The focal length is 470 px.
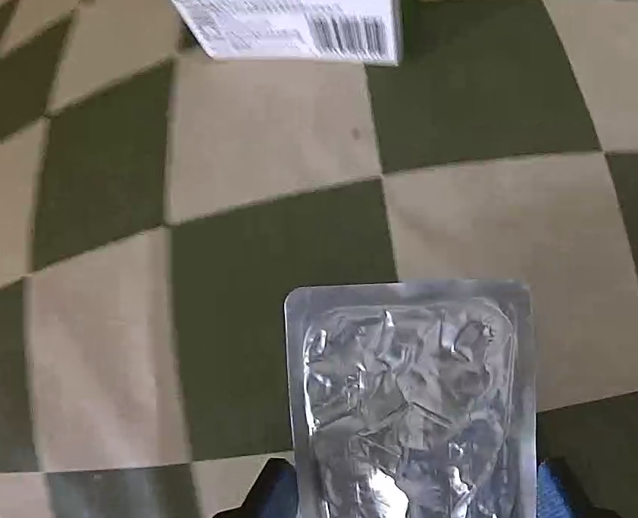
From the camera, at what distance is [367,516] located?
9.9cm

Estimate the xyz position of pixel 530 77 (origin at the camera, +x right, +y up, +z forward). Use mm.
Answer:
(66, 64, 135)

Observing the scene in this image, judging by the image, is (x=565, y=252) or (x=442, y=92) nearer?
(x=565, y=252)

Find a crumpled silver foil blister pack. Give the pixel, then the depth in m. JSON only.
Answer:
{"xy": [415, 474], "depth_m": 0.100}

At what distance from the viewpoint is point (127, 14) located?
18.8 centimetres

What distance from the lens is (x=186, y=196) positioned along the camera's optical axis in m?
0.15

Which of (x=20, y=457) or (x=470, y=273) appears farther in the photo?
(x=20, y=457)

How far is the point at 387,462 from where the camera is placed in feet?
0.34

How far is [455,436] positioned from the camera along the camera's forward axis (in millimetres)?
100

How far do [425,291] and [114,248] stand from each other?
107mm

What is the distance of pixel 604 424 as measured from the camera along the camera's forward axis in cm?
10.4

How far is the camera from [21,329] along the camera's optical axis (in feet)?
0.51

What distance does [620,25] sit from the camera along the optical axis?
0.442ft

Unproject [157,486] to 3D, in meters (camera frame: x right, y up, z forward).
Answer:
(-0.055, -0.068, 0.129)

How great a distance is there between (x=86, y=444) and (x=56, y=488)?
0.03m

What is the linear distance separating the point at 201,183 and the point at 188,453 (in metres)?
0.09

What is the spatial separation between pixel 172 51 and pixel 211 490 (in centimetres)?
16.3

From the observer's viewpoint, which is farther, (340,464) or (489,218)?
(489,218)
